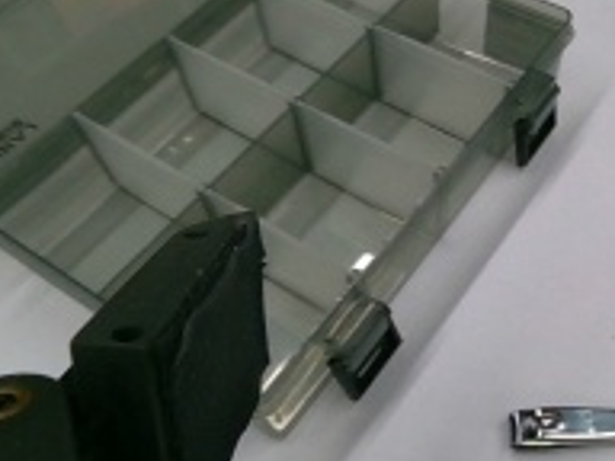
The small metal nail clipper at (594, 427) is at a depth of 21 cm.
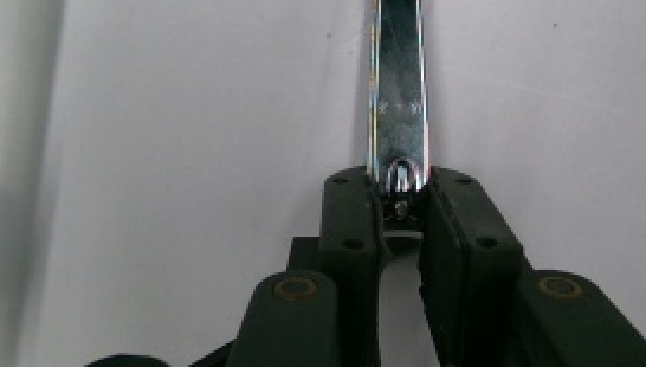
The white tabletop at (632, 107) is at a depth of 10 cm.
